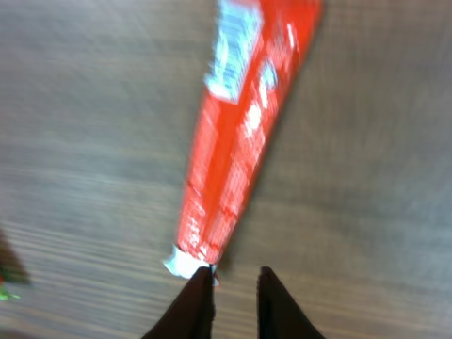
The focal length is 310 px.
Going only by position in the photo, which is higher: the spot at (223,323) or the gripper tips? The gripper tips.
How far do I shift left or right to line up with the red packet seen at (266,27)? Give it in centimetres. 1.1 cm to the right.
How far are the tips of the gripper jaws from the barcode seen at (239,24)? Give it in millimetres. 89 mm.
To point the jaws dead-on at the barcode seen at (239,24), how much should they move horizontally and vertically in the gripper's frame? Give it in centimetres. 0.1 cm to the right; 7.3 cm up.
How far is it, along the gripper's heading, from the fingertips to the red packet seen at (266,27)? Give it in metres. 0.049 m.
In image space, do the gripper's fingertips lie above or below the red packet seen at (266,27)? Below.
